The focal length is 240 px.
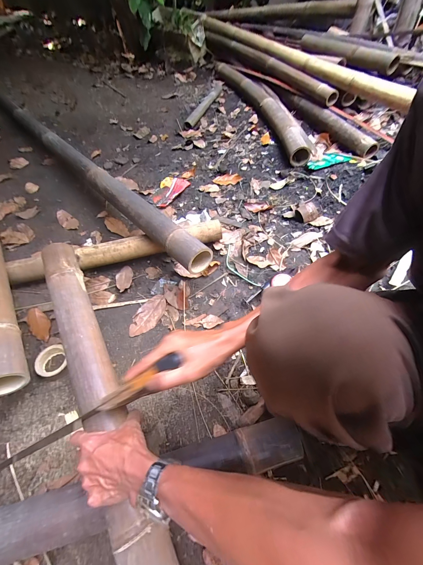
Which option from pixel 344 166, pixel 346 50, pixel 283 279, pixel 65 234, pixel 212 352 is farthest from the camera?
pixel 346 50

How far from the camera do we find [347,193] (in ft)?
2.791

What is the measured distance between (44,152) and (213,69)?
1.270 metres

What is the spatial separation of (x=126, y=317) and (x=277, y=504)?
529 mm

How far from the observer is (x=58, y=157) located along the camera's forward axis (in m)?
1.016

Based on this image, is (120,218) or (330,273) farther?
(120,218)

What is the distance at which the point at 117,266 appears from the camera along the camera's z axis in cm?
70.9

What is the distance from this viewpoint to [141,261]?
722 mm

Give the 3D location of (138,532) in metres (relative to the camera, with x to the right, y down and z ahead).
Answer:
(-0.091, 0.311, 0.296)

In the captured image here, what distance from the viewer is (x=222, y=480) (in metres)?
0.232

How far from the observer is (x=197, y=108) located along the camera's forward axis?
1.300m

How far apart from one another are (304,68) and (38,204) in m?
1.312

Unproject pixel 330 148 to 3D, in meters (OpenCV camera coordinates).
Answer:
(0.510, -0.571, 1.018)

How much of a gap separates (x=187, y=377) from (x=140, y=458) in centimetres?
10.6

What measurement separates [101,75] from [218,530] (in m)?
2.456

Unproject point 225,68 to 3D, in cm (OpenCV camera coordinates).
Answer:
(9.1, -134.2, 149.7)

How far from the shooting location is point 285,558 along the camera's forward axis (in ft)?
0.542

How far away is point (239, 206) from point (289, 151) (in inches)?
13.69

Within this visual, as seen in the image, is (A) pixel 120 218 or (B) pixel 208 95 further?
(B) pixel 208 95

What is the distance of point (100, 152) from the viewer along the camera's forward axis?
3.650 feet

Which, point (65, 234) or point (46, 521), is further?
point (65, 234)

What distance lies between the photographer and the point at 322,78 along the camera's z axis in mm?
1057

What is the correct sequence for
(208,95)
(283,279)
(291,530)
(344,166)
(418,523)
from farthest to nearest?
(208,95) > (344,166) > (283,279) > (291,530) > (418,523)
